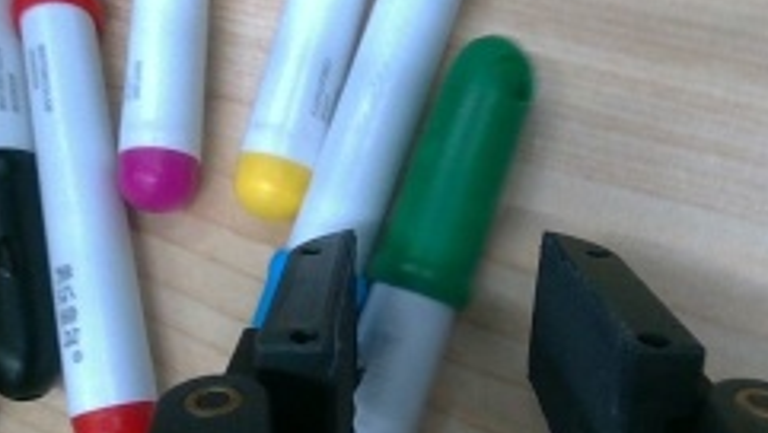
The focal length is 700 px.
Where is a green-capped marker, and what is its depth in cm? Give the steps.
Location: (438, 192)
Edges: (415, 290), (502, 40)
Size in pixels = sqrt((502 - 415)^2 + (290 - 40)^2) = 265 px
Physical size: about 4.7 cm
Distance = focal length * physical size / size in pixels = 700 * 4.7 / 265 = 12.4 cm
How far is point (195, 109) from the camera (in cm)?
13.3
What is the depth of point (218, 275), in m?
0.14
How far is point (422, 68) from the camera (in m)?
0.12
